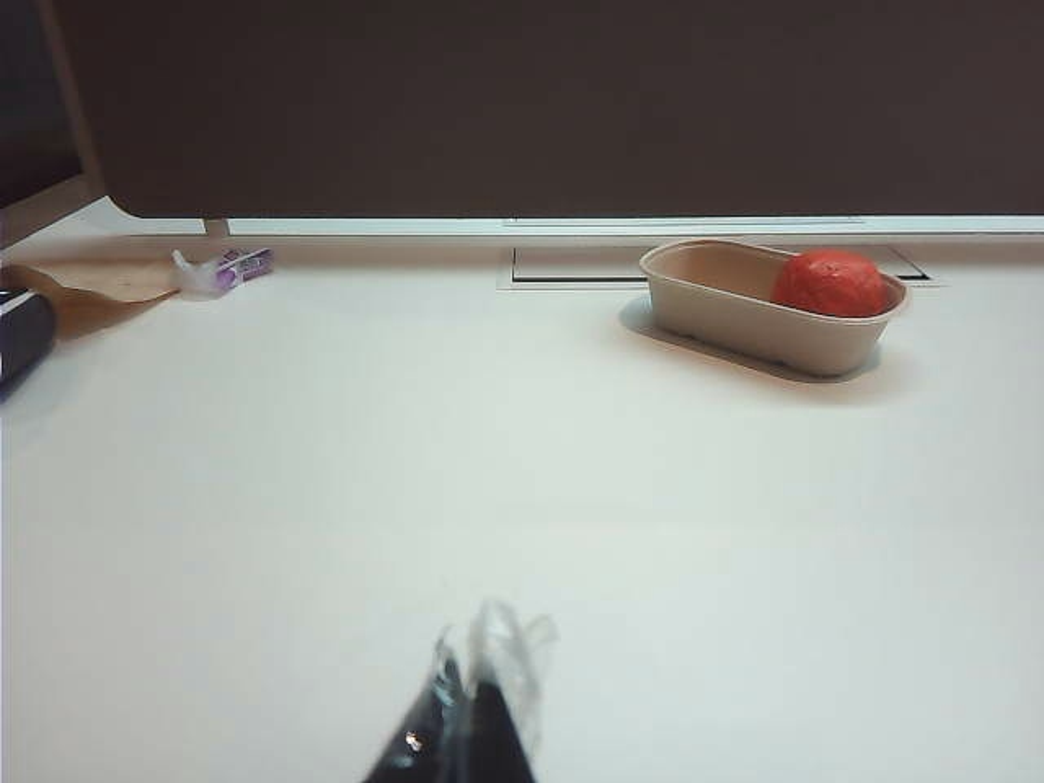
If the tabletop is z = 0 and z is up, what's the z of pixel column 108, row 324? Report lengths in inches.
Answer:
Its height is 0.0 inches.
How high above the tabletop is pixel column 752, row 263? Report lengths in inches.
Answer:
Its height is 1.4 inches.
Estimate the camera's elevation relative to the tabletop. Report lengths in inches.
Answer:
The camera is at 9.2 inches.
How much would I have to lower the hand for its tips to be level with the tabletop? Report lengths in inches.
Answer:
The tips are 6.1 inches up.
